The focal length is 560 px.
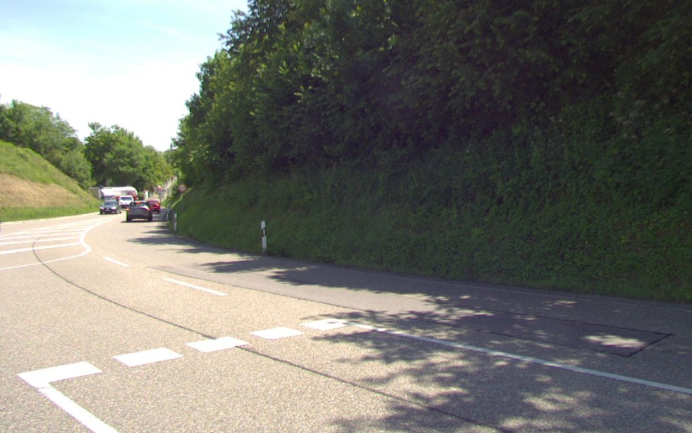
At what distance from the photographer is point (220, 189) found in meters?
30.6

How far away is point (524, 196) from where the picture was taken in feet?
41.6

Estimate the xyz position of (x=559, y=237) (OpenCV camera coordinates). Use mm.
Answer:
(4299, 416, 11325)

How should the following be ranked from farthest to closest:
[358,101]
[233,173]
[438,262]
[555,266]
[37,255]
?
[233,173], [358,101], [37,255], [438,262], [555,266]

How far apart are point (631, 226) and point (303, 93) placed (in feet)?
41.6

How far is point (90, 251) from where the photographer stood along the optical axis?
16.3 metres

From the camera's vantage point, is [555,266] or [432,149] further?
[432,149]

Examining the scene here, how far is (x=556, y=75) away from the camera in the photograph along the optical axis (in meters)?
14.1

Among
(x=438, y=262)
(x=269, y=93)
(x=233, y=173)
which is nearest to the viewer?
(x=438, y=262)

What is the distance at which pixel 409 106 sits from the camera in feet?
55.8

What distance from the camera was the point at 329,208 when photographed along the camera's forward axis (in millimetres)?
17856

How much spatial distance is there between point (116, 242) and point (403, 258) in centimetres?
1180

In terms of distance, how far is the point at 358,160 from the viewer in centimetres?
1903

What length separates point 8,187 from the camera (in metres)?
47.4

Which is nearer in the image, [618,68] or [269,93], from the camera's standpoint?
[618,68]

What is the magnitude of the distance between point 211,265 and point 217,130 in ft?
71.3

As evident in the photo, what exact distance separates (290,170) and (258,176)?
2324mm

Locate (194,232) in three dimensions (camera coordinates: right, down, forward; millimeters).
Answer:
(-6835, 702, 25749)

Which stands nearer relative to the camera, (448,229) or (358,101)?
(448,229)

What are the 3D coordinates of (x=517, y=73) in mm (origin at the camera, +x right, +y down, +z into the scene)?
(4454, -3589, 14449)

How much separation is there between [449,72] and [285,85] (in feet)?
31.7

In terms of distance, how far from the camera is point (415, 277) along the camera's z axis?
10.6 m

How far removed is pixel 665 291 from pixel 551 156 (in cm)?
469
